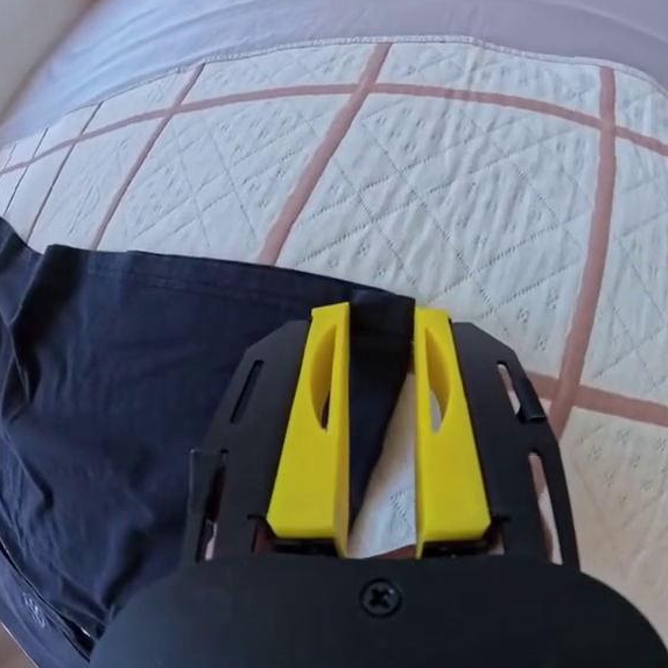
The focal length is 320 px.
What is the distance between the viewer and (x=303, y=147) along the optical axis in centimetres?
19.6

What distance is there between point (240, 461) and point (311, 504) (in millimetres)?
21

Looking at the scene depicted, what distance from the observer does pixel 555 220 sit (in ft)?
0.454

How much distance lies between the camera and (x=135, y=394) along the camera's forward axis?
0.644 feet

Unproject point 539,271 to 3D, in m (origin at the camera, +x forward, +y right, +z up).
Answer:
(0.137, 0.100, 0.033)

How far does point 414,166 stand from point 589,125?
0.400ft

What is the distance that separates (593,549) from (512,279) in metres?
0.145

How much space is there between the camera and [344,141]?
0.616 feet

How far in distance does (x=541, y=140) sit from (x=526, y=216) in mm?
59

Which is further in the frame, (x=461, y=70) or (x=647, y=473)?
(x=461, y=70)

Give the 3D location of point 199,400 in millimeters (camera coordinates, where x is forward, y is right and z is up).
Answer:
(180, -79, -37)

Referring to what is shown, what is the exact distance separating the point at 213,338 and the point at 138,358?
0.066 m

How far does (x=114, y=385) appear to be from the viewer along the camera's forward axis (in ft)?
0.669

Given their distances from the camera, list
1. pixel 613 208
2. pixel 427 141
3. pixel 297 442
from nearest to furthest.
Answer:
pixel 297 442, pixel 613 208, pixel 427 141

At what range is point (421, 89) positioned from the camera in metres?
0.179

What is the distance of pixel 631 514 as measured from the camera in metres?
0.099

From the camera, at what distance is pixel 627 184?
12.6 cm

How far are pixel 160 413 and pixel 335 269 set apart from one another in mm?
138

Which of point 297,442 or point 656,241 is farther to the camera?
point 656,241

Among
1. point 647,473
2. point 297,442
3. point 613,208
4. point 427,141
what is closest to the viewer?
point 297,442

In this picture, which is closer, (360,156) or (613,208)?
(613,208)

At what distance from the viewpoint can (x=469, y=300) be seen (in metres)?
0.146

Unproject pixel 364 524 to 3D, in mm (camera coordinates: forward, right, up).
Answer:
(144, 12, -94)
